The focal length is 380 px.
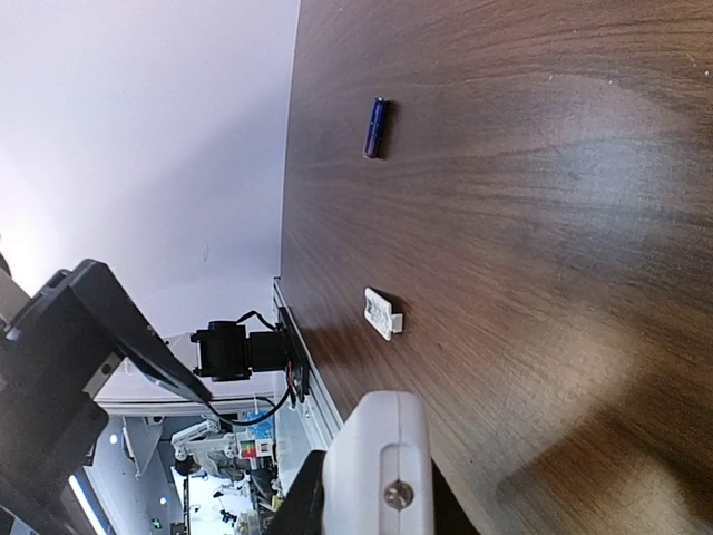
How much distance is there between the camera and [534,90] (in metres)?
0.12

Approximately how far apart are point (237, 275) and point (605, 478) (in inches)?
27.76

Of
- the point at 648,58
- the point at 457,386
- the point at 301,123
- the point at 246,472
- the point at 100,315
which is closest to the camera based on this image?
the point at 648,58

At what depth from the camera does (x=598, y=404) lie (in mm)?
100

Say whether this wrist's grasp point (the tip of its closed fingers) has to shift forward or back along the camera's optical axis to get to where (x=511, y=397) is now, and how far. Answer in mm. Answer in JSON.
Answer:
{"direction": "forward", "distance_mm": 47}

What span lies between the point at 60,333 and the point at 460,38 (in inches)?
9.27

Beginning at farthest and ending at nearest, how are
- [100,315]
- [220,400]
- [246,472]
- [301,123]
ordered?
[246,472], [220,400], [301,123], [100,315]

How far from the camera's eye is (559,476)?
0.11 m

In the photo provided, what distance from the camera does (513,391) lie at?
0.14 meters

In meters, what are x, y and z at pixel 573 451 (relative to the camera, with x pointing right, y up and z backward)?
(0.074, -0.065, -0.107)

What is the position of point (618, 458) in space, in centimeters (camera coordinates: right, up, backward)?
(8.1, -6.1, -8.9)

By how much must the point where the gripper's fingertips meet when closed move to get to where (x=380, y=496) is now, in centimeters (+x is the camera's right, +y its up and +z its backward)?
(0.2, 1.4, 3.5)

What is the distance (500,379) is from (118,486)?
213.36 inches

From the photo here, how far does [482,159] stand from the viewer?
155 millimetres

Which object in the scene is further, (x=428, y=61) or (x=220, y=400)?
(x=220, y=400)

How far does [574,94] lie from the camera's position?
105 mm

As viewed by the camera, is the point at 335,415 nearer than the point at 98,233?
Yes

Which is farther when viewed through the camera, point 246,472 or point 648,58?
point 246,472

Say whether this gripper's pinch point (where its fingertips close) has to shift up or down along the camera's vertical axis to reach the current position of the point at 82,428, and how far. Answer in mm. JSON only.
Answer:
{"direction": "down", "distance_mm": 26}

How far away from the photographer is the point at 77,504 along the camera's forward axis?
9.182 ft

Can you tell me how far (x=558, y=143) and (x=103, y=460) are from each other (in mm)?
5303

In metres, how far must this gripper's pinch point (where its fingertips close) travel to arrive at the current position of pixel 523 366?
0.08

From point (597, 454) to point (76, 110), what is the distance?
0.82 meters

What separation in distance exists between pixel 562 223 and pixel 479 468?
0.12 meters

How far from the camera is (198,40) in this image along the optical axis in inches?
22.30

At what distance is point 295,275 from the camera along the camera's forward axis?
54.8 centimetres

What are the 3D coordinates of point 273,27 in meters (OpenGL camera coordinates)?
(-0.166, 0.448, -0.601)
